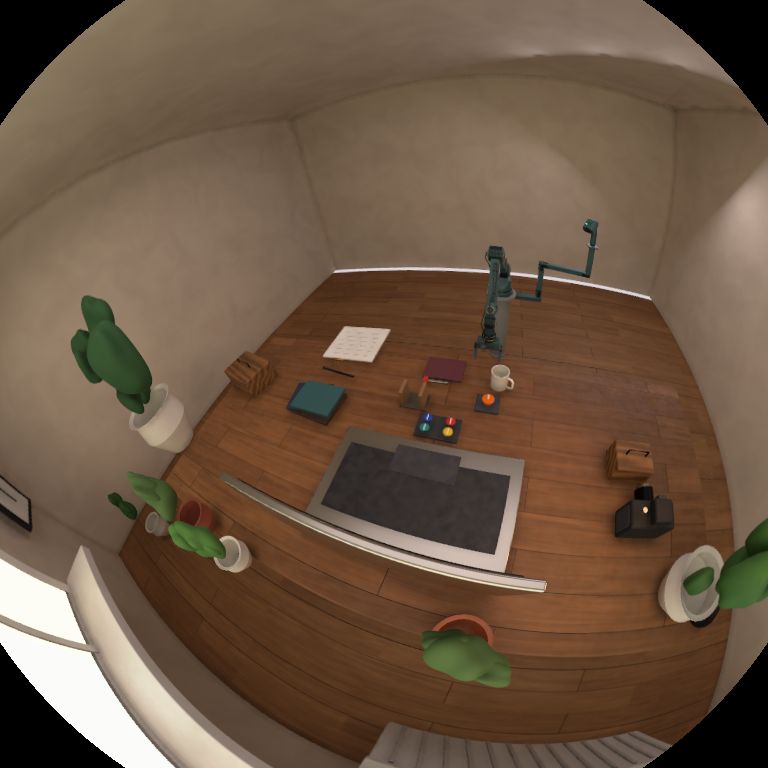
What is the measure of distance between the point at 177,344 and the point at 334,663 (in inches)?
116.31

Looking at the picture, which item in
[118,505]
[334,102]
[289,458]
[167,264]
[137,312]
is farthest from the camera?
[334,102]

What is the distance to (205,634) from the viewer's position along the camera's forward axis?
109.8 cm

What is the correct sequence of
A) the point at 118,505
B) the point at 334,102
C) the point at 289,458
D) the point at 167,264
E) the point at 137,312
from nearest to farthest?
the point at 289,458 < the point at 118,505 < the point at 137,312 < the point at 167,264 < the point at 334,102

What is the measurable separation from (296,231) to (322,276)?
94.2cm

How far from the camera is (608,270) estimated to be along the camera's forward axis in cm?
276.3

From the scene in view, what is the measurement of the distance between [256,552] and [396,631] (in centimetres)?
93.3

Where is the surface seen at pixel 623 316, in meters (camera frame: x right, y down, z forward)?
(2.930, -0.826, 2.458)

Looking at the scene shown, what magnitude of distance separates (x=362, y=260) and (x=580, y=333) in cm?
341.5

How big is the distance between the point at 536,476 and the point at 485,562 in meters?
0.385

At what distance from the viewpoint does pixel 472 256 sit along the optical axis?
3570 millimetres

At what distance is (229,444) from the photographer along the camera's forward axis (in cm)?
132.0

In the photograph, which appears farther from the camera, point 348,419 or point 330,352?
point 330,352

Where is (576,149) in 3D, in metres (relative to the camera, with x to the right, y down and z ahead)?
(2.252, -2.743, 1.865)

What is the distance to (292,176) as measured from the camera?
3.105 meters

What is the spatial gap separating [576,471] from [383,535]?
30.63 inches

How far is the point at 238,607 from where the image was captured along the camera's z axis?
4.171ft

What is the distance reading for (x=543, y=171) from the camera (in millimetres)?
2281

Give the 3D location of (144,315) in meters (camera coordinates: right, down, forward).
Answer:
(-2.204, -0.630, 1.848)

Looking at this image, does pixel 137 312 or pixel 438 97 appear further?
pixel 438 97

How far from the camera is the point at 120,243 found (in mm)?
1421

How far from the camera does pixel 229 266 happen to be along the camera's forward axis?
2.653 meters
